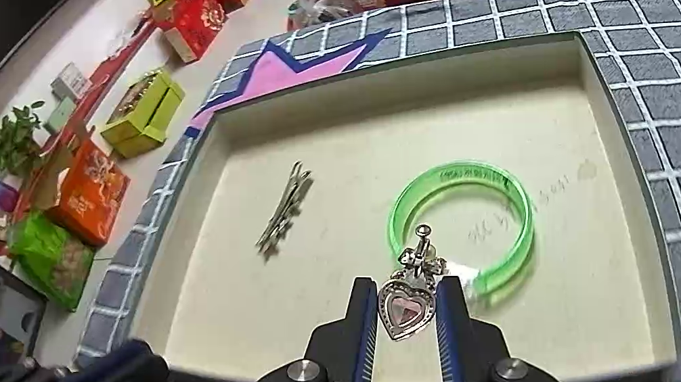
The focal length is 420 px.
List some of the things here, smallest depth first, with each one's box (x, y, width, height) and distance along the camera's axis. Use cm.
1. silver hair clip: [378, 224, 69, 117], 13.0 cm
2. green bracelet: [388, 161, 146, 135], 23.3 cm
3. silver hair clip: [256, 161, 57, 96], 27.9 cm

